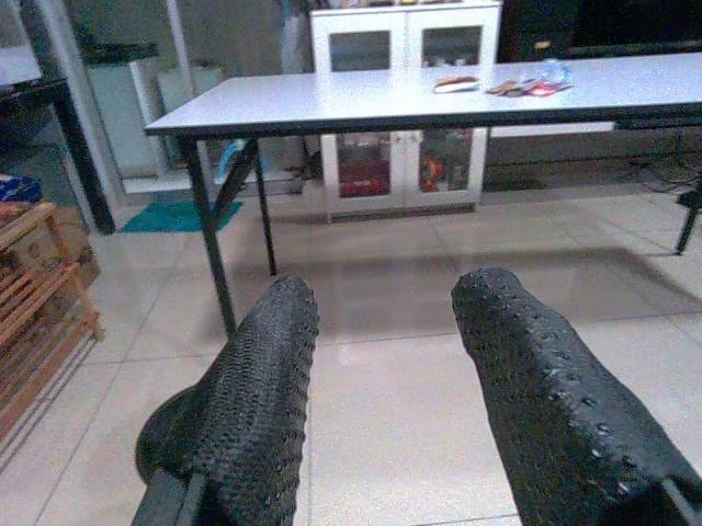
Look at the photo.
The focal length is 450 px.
* **distant one of the spot at pixel (34, 431), the spot at pixel (225, 386):** spot at pixel (34, 431)
* **closer to viewer the spot at pixel (65, 403) vs the spot at pixel (52, 472):** spot at pixel (52, 472)
* **est. distance the spot at pixel (242, 389) to the spot at pixel (34, 431) (inches):** 50.8
* **d(the spot at pixel (225, 386), the spot at pixel (557, 380)) (inches):** 1.9
